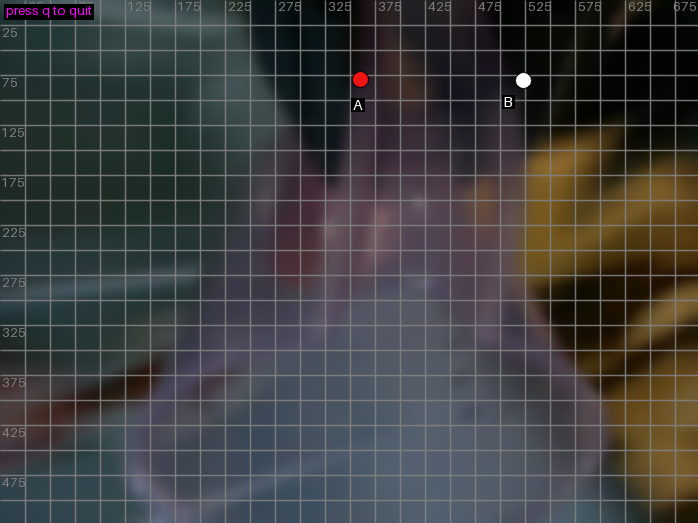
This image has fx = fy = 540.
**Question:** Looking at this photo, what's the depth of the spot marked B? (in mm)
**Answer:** About 72mm

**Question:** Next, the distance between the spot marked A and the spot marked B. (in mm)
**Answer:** About 22mm

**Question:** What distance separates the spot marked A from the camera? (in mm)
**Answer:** About 75mm

